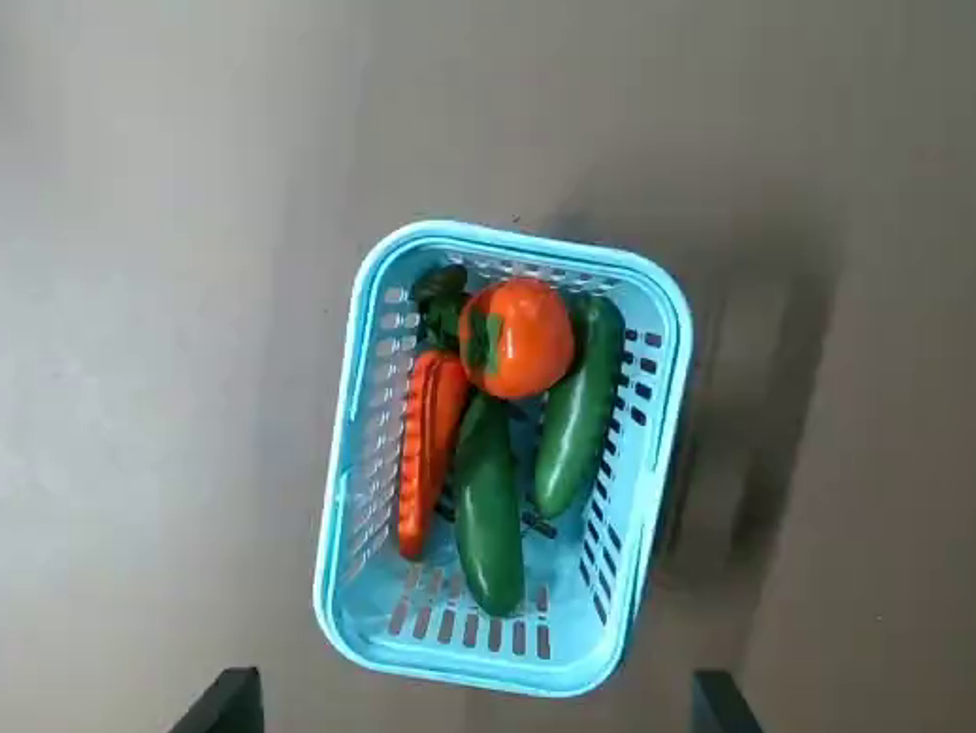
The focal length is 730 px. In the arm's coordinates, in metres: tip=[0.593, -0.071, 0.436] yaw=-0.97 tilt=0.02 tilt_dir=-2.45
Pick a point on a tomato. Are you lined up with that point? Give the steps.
Tomato: pixel (517, 338)
Going straight down, the gripper lands at: (512, 425)
Error right in the image ≈ 0.005 m
Error up in the image ≈ 0.066 m
Image right, in the arm's axes = (cos(yaw), sin(yaw)) = (cos(-0.97), sin(-0.97)) = (0.565, -0.825)
Image up, in the arm's axes = (-sin(yaw), cos(yaw)) = (0.825, 0.565)
Move = error right × image right + error up × image up = 0.005 × (0.565, -0.825) + 0.066 × (0.825, 0.565) = (0.057, 0.033) m
Goal = tip + move = (0.593, -0.071) + (0.057, 0.033) = (0.650, -0.038) m
Distance to move = √(0.057² + 0.033²) = 0.066 m
Lined up (within 0.02 m)? 0.066 ≥ 0.02, so no
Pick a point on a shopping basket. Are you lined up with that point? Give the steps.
Shopping basket: pixel (353, 586)
Going straight down, the gripper lands at: (512, 425)
Error right in the image ≈ -0.107 m
Error up in the image ≈ -0.099 m
Image right, in the arm's axes = (cos(yaw), sin(yaw)) = (cos(-0.97), sin(-0.97)) = (0.565, -0.825)
Image up, in the arm's axes = (-sin(yaw), cos(yaw)) = (0.825, 0.565)
Move = error right × image right + error up × image up = -0.107 × (0.565, -0.825) + (-0.099) × (0.825, 0.565) = (-0.142, 0.032) m
Goal = tip + move = (0.593, -0.071) + (-0.142, 0.032) = (0.451, -0.039) m
Distance to move = √((-0.142)² + 0.032²) = 0.146 m
Lined up (within 0.02 m)? 0.146 ≥ 0.02, so no
